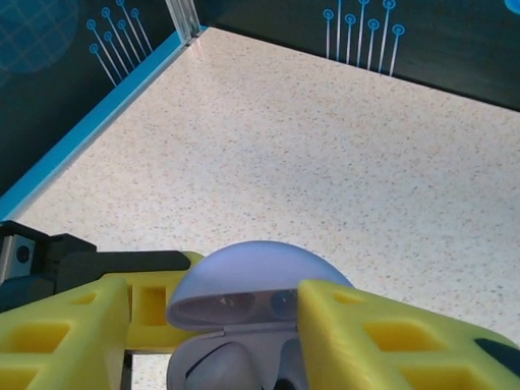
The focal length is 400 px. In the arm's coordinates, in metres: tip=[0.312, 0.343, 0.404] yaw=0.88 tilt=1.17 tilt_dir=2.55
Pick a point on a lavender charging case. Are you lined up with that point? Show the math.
Lavender charging case: pixel (256, 277)
Going straight down, the gripper lands at: (212, 297)
Error right in the picture ≈ 0.012 m
Error up in the picture ≈ 0.003 m
Picture right, in the arm's axes = (cos(yaw), sin(yaw)) = (cos(0.88), sin(0.88)) = (0.637, 0.771)
Picture up, in the arm's axes = (-sin(yaw), cos(yaw)) = (-0.771, 0.637)
Move = error right * picture right + error up * picture up = 0.012 * (0.637, 0.771) + 0.003 * (-0.771, 0.637) = (0.005, 0.011) m
Goal = tip + move = (0.312, 0.343) + (0.005, 0.011) = (0.317, 0.354) m
Distance to move = sqrt(0.005^2 + 0.011^2) = 0.012 m
Lined up (within 0.02 m)? 0.012 < 0.02, so yes
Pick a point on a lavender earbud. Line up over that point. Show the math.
Lavender earbud: pixel (221, 373)
Going straight down, the gripper lands at: (212, 297)
Error right in the picture ≈ -0.002 m
Error up in the picture ≈ -0.012 m
Picture right, in the arm's axes = (cos(yaw), sin(yaw)) = (cos(0.88), sin(0.88)) = (0.637, 0.771)
Picture up, in the arm's axes = (-sin(yaw), cos(yaw)) = (-0.771, 0.637)
Move = error right * picture right + error up * picture up = -0.002 * (0.637, 0.771) + (-0.012) * (-0.771, 0.637) = (0.008, -0.009) m
Goal = tip + move = (0.312, 0.343) + (0.008, -0.009) = (0.320, 0.334) m
Distance to move = sqrt(0.008^2 + (-0.009)^2) = 0.012 m
Lined up before moving (within 0.02 m)? 0.012 < 0.02, so yes
